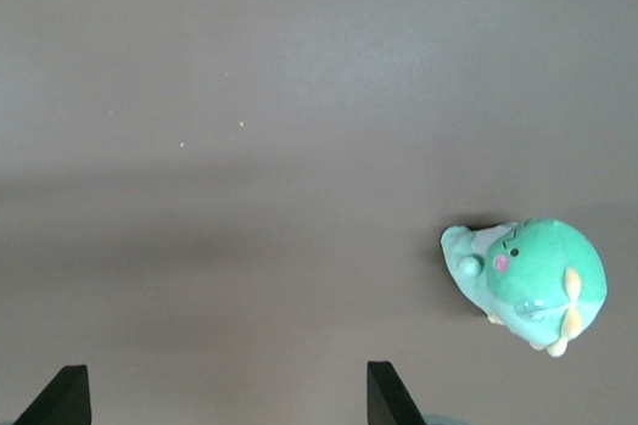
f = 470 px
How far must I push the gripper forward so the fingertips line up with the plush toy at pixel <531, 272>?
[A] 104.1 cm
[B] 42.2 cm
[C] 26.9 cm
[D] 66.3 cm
C
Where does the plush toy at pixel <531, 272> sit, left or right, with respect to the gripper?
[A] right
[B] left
A
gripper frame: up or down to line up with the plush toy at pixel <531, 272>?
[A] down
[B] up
A
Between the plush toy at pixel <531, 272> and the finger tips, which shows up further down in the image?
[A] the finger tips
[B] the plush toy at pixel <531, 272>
A
